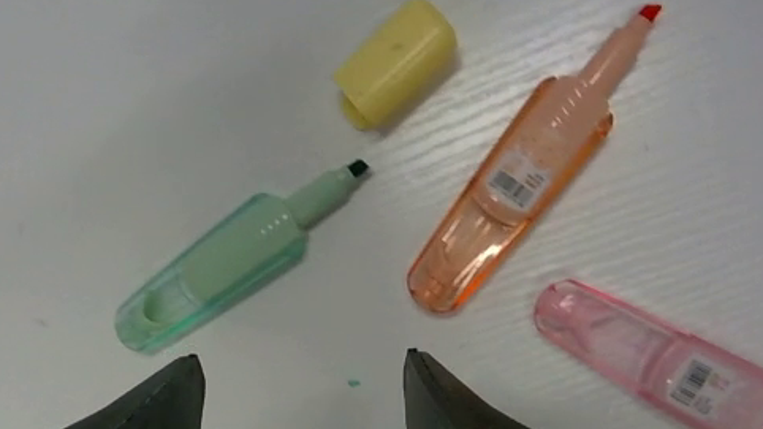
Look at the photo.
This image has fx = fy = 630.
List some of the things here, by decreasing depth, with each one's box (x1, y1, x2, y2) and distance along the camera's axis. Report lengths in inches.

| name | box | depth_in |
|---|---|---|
| green highlighter | [116, 160, 369, 355] | 8.9 |
| orange highlighter | [407, 5, 662, 313] | 7.7 |

